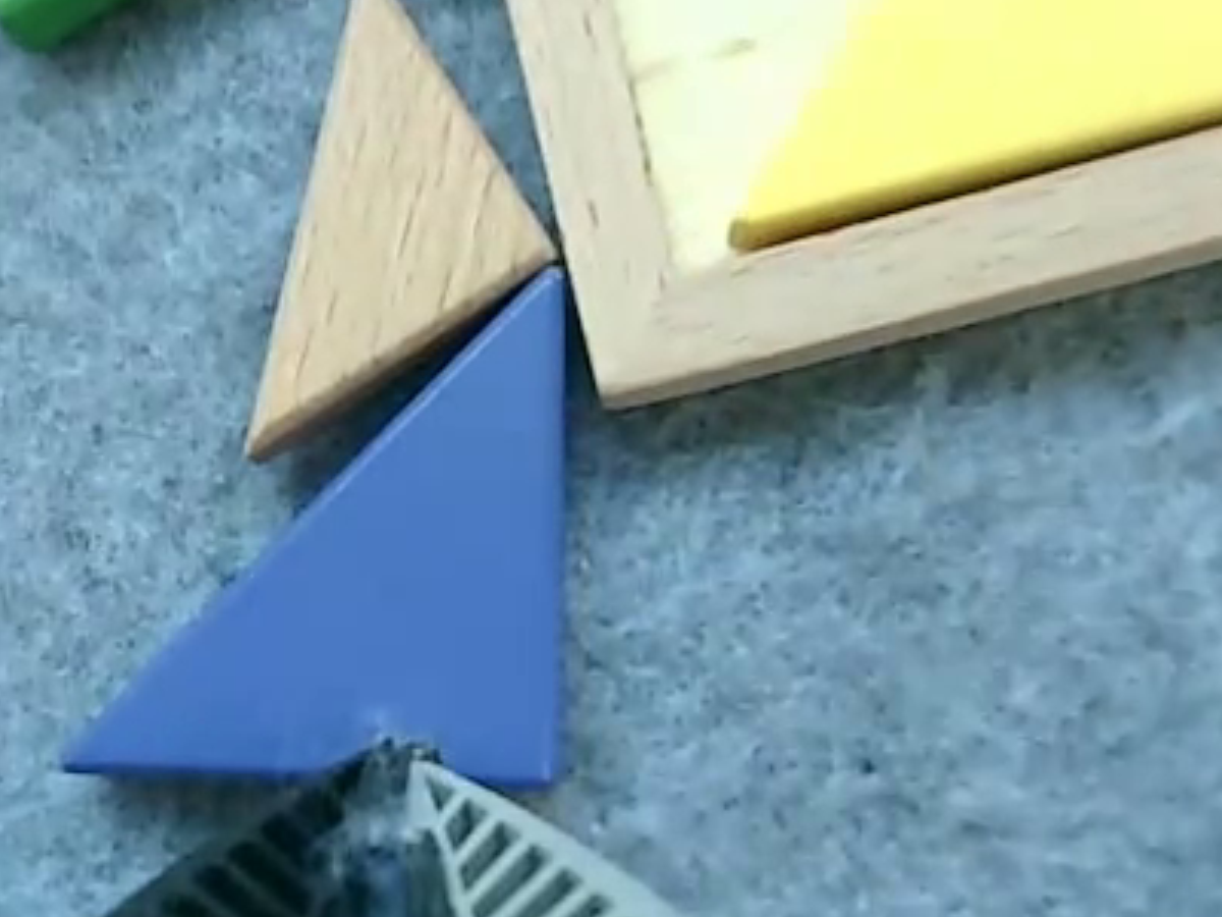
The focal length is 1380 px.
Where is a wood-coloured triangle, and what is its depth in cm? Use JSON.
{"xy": [398, 215], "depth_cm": 12.5}
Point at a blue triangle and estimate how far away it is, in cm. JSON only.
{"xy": [398, 582], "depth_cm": 12.2}
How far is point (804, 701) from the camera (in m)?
0.125
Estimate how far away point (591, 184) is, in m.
0.122
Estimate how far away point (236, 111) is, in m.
0.137
